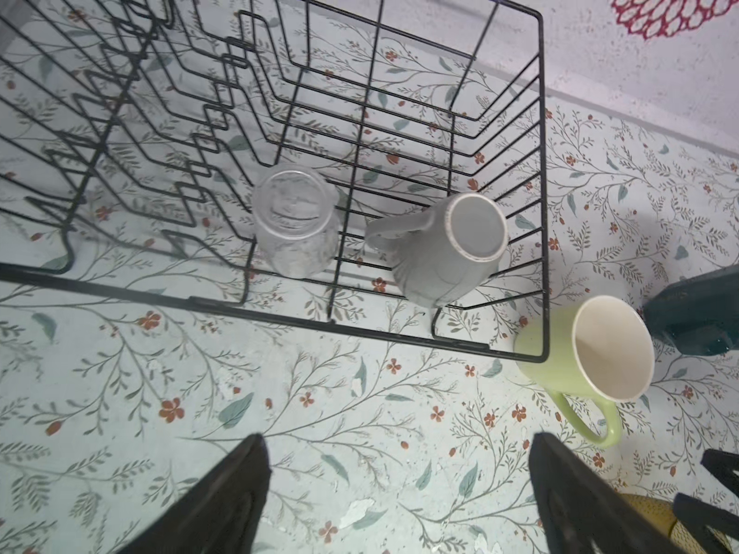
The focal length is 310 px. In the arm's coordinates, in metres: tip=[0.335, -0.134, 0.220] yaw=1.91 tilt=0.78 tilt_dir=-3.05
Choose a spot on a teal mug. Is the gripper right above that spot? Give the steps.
Teal mug: at (721, 307)
Where the gripper would land: (347, 399)
Gap right in the image ≈ 0.363 m
Gap up in the image ≈ 0.077 m
Image right, in the arm's axes = (cos(yaw), sin(yaw)) = (cos(1.91), sin(1.91)) = (-0.333, 0.943)
Image up, in the arm's axes = (-sin(yaw), cos(yaw)) = (-0.943, -0.333)
Move = gap right * image right + gap up * image up = 0.363 * (-0.333, 0.943) + 0.077 * (-0.943, -0.333) = (-0.193, 0.317) m
Goal = tip + move = (0.335, -0.134) + (-0.193, 0.317) = (0.142, 0.183) m
Distance to move = sqrt((-0.193)^2 + 0.317^2) = 0.371 m
Lined up (within 0.02 m)? 0.371 >= 0.02, so no
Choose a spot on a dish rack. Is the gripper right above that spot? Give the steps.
Dish rack: at (543, 192)
Where the gripper would land: (347, 399)
Gap right in the image ≈ 0.151 m
Gap up in the image ≈ 0.160 m
Image right, in the arm's axes = (cos(yaw), sin(yaw)) = (cos(1.91), sin(1.91)) = (-0.333, 0.943)
Image up, in the arm's axes = (-sin(yaw), cos(yaw)) = (-0.943, -0.333)
Move = gap right * image right + gap up * image up = 0.151 * (-0.333, 0.943) + 0.160 * (-0.943, -0.333) = (-0.201, 0.089) m
Goal = tip + move = (0.335, -0.134) + (-0.201, 0.089) = (0.134, -0.045) m
Distance to move = sqrt((-0.201)^2 + 0.089^2) = 0.220 m
Lined up (within 0.02 m)? 0.220 >= 0.02, so no
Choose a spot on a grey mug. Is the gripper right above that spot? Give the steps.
Grey mug: at (458, 245)
Where the gripper would land: (347, 399)
Gap right in the image ≈ 0.065 m
Gap up in the image ≈ 0.103 m
Image right, in the arm's axes = (cos(yaw), sin(yaw)) = (cos(1.91), sin(1.91)) = (-0.333, 0.943)
Image up, in the arm's axes = (-sin(yaw), cos(yaw)) = (-0.943, -0.333)
Move = gap right * image right + gap up * image up = 0.065 * (-0.333, 0.943) + 0.103 * (-0.943, -0.333) = (-0.119, 0.027) m
Goal = tip + move = (0.335, -0.134) + (-0.119, 0.027) = (0.216, -0.107) m
Distance to move = sqrt((-0.119)^2 + 0.027^2) = 0.122 m
Lined up (within 0.02 m)? 0.122 >= 0.02, so no
